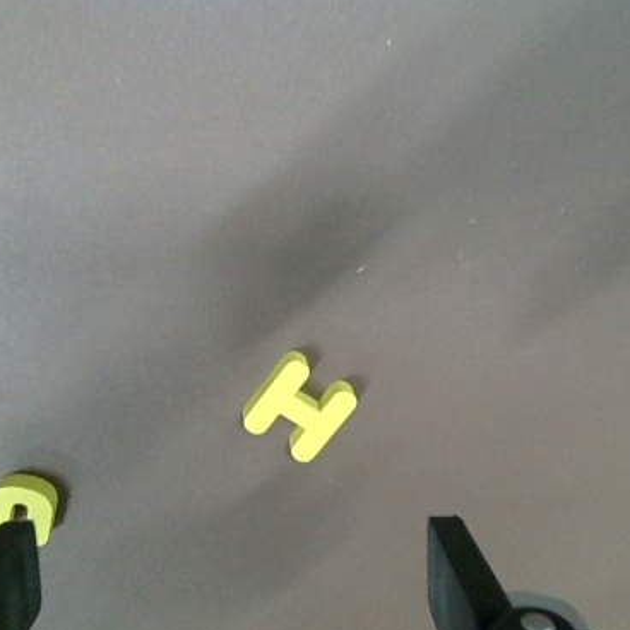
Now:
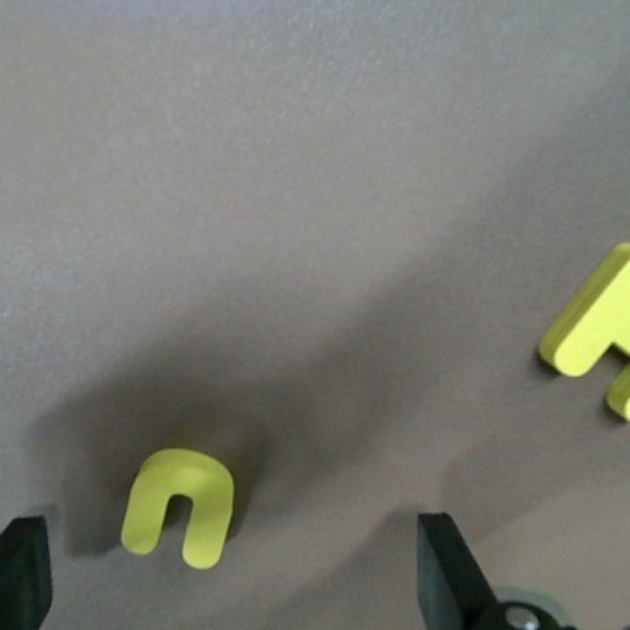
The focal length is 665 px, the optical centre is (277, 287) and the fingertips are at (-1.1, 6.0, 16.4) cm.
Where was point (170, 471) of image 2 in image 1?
[14, 491]
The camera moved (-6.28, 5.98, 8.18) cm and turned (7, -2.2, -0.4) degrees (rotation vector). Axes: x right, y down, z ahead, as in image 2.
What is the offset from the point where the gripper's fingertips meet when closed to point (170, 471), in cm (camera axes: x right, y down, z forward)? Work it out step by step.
In image 1: (14, 491)
Lens distortion: small
Without the rotation = (14, 491) rotated by (-7, 2.2, 0.4) degrees = (30, 578)
Parallax in x = 30 - 170 = -140 px
Pixels from centre = 30 - 277 = -247 px
Depth = (focal length * move right - pixels from centre * move ahead) / parallax = (665 * (-6.28) - (-247) * 8.18) / (-140) = (-4176.2 - (-2020.46)) / (-140) = -2155.74 / (-140) = 15.4 cm
Right of the camera = (x - centre x) * depth / focal length = (170 - 277) * 15.4 / 665 = -2.5 cm
Down from the camera = (y - centre y) * depth / focal length = (471 - 287) * 15.4 / 665 = 4.3 cm
From the fingertips = (right, down, depth) - fingertips = (-2.5, 4.3, 15.4) - (-1.1, 6.0, 16.4) = (-1.4, -1.7, -1.0) cm
Is that point where the fingertips would close? maybe
